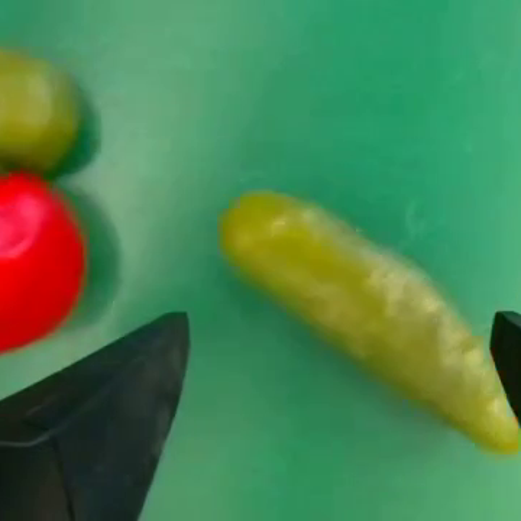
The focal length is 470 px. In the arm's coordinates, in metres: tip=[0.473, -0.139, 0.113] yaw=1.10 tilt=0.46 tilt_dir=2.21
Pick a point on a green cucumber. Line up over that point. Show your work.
Green cucumber: at (369, 313)
Where the gripper would land: (292, 318)
Offset right in the image ≈ 0.027 m
Offset up in the image ≈ 0.002 m
Image right, in the arm's axes = (cos(yaw), sin(yaw)) = (cos(1.10), sin(1.10)) = (0.454, 0.891)
Image up, in the arm's axes = (-sin(yaw), cos(yaw)) = (-0.891, 0.454)
Move = offset right × image right + offset up × image up = 0.027 × (0.454, 0.891) + 0.002 × (-0.891, 0.454) = (0.010, 0.025) m
New position = tip + move = (0.473, -0.139) + (0.010, 0.025) = (0.483, -0.114) m
Length of the move = √(0.010² + 0.025²) = 0.027 m
Lined up before the move (within 0.02 m)? 0.027 ≥ 0.02, so no
